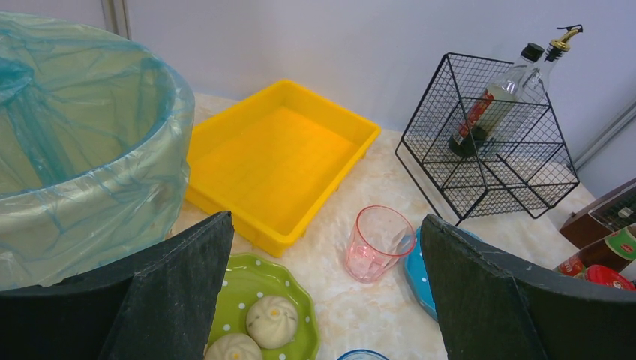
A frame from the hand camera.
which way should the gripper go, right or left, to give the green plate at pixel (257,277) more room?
right

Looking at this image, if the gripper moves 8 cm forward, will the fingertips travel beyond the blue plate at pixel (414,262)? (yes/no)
No.

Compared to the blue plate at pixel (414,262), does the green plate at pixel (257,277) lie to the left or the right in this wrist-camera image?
left

